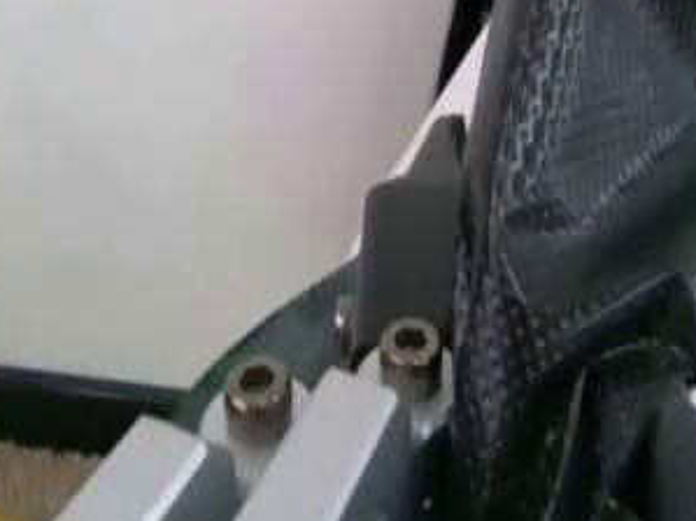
* **viewer distance to the spot at pixel column 173, row 298 (centimetres):** 50.0
* **spatial distance the spot at pixel column 273, row 77 to the spot at pixel column 122, row 233 (centimetres):** 12.1
* **distance from camera to the spot at pixel column 105, row 196 (centimetres):** 45.9
* **the spot at pixel column 105, row 408 distance to camera (centimetres):** 52.6
* **lens-to-spot at pixel column 273, row 77 distance (centimetres):** 43.5
* **real distance the spot at pixel column 173, row 298 to the spot at pixel column 105, row 408 (centimetres):** 7.8
